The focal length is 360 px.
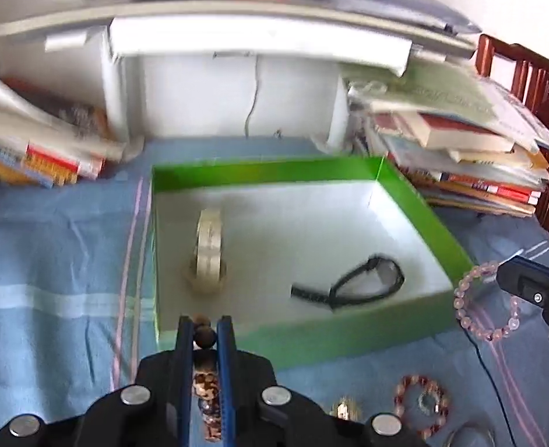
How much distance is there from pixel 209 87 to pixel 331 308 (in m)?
0.40

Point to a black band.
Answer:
(360,282)

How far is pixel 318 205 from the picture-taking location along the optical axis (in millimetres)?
439

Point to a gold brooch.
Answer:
(345, 411)

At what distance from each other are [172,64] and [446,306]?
0.50m

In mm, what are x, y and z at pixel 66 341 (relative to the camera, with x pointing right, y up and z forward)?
(-175, -103, 257)

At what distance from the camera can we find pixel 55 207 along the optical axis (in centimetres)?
38.5

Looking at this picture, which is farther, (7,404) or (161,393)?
(7,404)

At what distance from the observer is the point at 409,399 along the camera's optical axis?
0.876 ft

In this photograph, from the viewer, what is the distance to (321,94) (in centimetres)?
60.0

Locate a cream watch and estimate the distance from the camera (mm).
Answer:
(208, 250), 292 mm

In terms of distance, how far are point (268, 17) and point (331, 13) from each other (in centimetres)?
5.4

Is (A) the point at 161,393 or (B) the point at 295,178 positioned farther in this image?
(B) the point at 295,178

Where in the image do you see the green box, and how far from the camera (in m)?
[319, 338], 0.250 m

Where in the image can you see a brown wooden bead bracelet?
(207,390)

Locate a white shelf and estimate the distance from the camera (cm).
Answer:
(232,28), 24.0 cm

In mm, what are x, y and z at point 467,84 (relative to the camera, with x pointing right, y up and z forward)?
(282, 192, 428)

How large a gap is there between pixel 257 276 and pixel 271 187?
11.0cm

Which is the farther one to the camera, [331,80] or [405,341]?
[331,80]

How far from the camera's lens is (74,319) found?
0.906 ft

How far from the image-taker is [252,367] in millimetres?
93

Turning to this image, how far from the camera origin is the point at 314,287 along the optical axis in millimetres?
349

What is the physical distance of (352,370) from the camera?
0.28 metres
